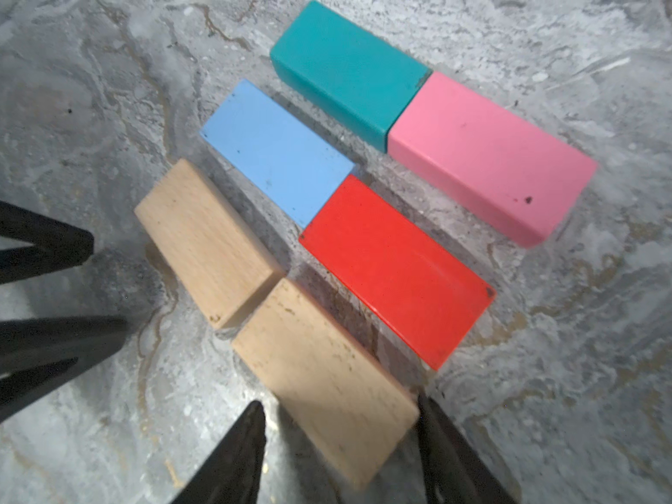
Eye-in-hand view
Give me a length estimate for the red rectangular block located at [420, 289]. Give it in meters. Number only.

0.059

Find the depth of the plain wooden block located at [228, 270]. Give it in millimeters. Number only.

101

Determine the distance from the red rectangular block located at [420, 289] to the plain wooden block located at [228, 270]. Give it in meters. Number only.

0.065

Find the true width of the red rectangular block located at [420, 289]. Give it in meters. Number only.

0.028

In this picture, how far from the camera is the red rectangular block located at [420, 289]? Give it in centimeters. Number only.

9.0

